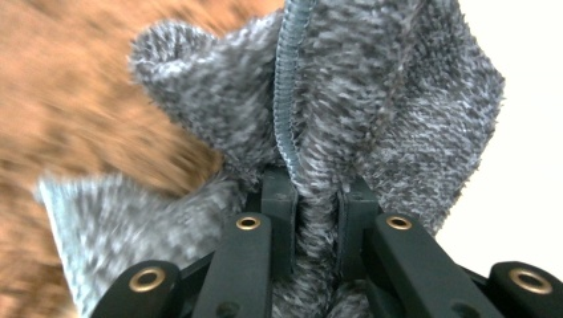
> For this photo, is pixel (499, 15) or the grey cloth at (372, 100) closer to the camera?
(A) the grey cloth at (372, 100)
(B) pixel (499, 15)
(A) the grey cloth at (372, 100)
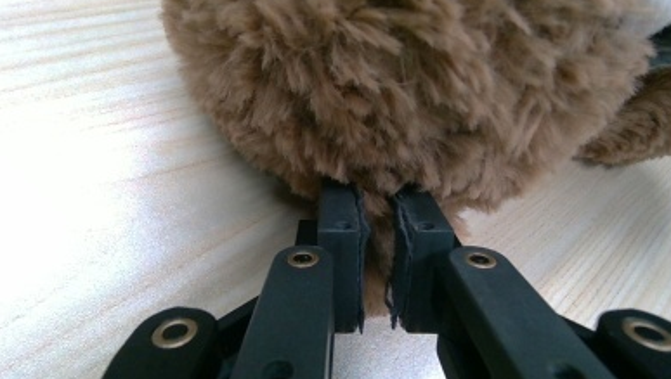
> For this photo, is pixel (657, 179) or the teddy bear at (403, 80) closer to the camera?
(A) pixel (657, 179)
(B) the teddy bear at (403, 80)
(B) the teddy bear at (403, 80)
